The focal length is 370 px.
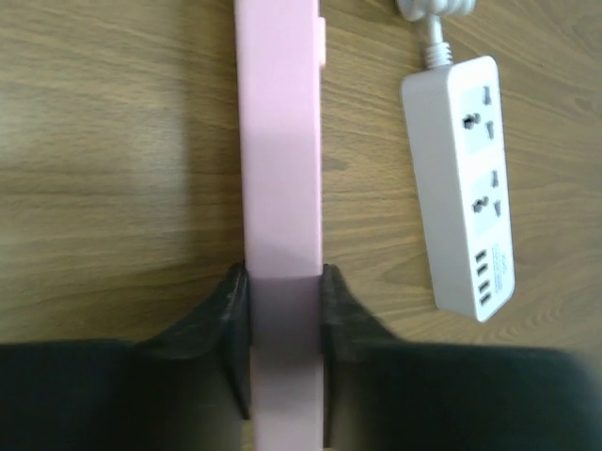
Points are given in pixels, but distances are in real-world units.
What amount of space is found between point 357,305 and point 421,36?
0.600 feet

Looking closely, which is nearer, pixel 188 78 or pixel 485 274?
pixel 188 78

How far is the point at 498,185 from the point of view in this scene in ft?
0.734

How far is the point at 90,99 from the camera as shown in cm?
12.3

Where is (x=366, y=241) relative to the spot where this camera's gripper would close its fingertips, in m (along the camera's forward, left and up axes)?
(0.058, -0.041, 0.010)

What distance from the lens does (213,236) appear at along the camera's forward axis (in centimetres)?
15.5

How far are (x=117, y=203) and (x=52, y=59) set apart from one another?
49 mm

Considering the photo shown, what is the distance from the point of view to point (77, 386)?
3.5 centimetres

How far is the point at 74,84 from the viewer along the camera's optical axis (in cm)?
12.0

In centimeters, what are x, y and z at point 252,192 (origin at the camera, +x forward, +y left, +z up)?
(12.5, 1.7, 1.3)

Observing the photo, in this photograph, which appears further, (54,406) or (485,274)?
(485,274)

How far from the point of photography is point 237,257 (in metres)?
0.162

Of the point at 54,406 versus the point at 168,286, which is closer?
the point at 54,406

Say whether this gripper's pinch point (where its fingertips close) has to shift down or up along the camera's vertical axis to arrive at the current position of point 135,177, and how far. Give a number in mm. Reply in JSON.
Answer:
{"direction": "up", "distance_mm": 36}

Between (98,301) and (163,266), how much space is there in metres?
0.025

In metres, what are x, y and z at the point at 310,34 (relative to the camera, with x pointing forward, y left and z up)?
(0.115, -0.002, 0.062)

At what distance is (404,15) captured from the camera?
0.192 metres

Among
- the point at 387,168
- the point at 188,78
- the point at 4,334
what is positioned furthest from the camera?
the point at 387,168

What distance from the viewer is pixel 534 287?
1.127ft

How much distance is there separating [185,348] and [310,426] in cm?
9.2

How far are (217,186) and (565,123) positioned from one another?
345 millimetres

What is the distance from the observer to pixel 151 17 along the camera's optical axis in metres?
0.130

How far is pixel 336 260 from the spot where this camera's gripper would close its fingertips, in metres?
0.052

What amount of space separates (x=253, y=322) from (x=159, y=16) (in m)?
0.115

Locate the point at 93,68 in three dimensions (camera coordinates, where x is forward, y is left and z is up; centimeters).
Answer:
(12.3, 7.1, 5.5)

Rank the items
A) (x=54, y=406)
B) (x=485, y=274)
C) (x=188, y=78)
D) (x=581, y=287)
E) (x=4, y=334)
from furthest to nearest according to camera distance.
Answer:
(x=581, y=287)
(x=485, y=274)
(x=188, y=78)
(x=4, y=334)
(x=54, y=406)

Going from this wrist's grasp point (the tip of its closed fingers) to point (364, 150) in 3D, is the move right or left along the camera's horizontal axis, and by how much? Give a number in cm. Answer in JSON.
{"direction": "right", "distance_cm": 3.9}
